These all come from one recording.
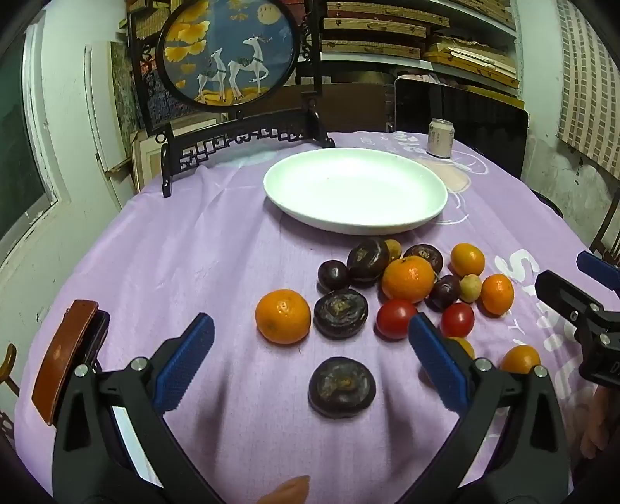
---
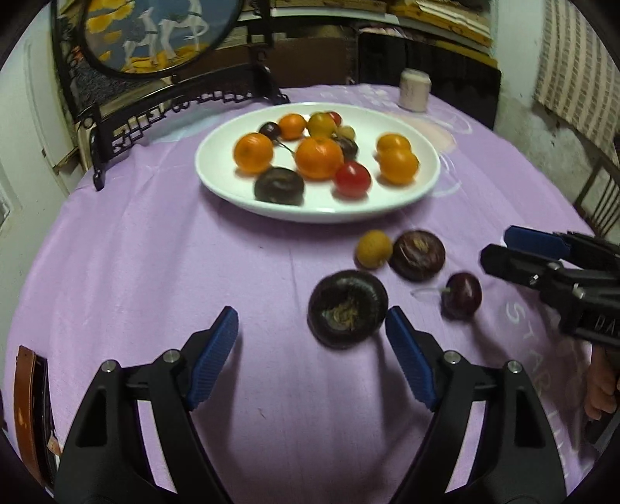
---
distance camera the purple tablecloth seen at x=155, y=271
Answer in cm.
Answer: 16cm
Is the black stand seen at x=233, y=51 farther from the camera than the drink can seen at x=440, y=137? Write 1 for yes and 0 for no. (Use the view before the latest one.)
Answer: 0
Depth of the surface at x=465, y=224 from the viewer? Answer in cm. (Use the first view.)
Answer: 27cm
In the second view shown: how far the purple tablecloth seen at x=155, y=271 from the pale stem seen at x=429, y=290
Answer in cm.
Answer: 21cm
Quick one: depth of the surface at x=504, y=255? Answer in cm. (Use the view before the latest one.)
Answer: 22cm
